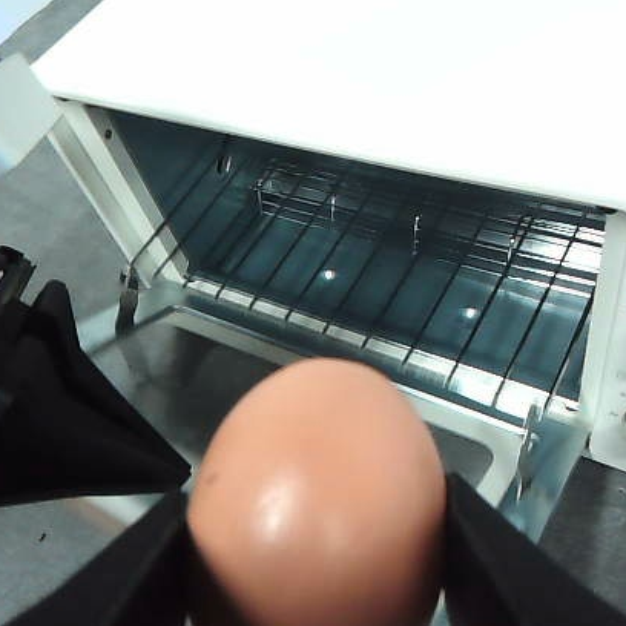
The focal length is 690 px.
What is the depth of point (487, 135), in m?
0.24
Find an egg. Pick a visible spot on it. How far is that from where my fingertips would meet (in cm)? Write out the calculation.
Where the fingertips would meet: at (316, 504), depth ~ 12.3 cm
Egg: at (318, 510), depth ~ 9.4 cm
Forward = object depth - fingertip depth = 9.4 - 12.3 = -2.9 cm
Right of the fingertips ~ 0.0 cm
Down from the fingertips ~ -0.6 cm
Straight-line distance = sqrt(forward**2 + right**2 + down**2) = sqrt((-2.9)**2 + 0.0**2 + (-0.6)**2) = 3.0 cm
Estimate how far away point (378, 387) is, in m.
0.11
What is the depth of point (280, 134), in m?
0.27
